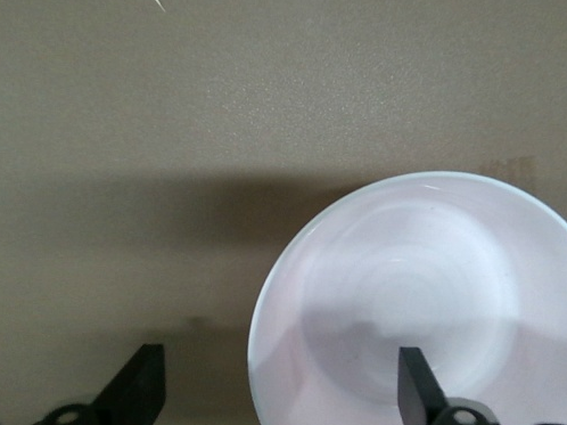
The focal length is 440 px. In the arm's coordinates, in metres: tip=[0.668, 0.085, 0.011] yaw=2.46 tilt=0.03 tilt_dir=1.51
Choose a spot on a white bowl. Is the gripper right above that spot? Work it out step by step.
White bowl: at (449, 263)
Going straight down, the gripper lands at: (282, 358)
Offset right in the picture ≈ 0.069 m
Offset up in the picture ≈ 0.029 m
Picture right, in the arm's axes = (cos(yaw), sin(yaw)) = (cos(2.46), sin(2.46)) = (-0.777, 0.630)
Picture up, in the arm's axes = (-sin(yaw), cos(yaw)) = (-0.630, -0.777)
Move = offset right · picture right + offset up · picture up = 0.069 · (-0.777, 0.630) + 0.029 · (-0.630, -0.777) = (-0.072, 0.021) m
New position = tip + move = (0.668, 0.085) + (-0.072, 0.021) = (0.596, 0.106) m
Distance to move = √((-0.072)² + 0.021²) = 0.075 m
Lined up (within 0.02 m)? 0.075 ≥ 0.02, so no
